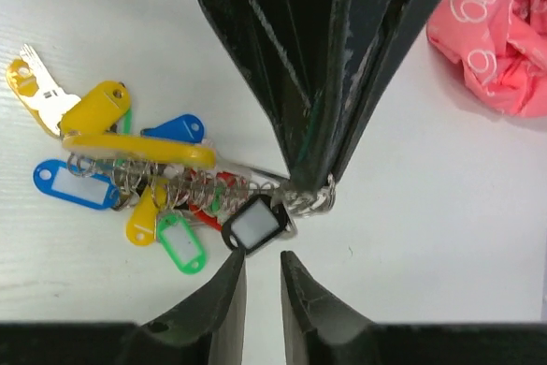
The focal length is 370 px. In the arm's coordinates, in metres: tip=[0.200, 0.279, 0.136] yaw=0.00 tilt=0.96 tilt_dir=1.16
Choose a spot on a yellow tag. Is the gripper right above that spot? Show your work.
Yellow tag: at (107, 102)
Spot straight below the gripper: (177, 234)
Error right in the picture ~ -0.045 m
Error up in the picture ~ 0.086 m
Picture right, in the arm's axes = (cos(yaw), sin(yaw)) = (cos(0.00), sin(0.00)) = (1.000, 0.000)
Picture up, in the arm's axes = (-sin(yaw), cos(yaw)) = (0.000, 1.000)
Move = error right * picture right + error up * picture up = -0.045 * (1.000, 0.000) + 0.086 * (0.000, 1.000) = (-0.045, 0.086) m
New position = tip + move = (0.200, 0.279) + (-0.045, 0.086) = (0.155, 0.365) m
Distance to move = sqrt((-0.045)**2 + 0.086**2) = 0.097 m
Lined up (within 0.02 m)? 0.097 >= 0.02, so no
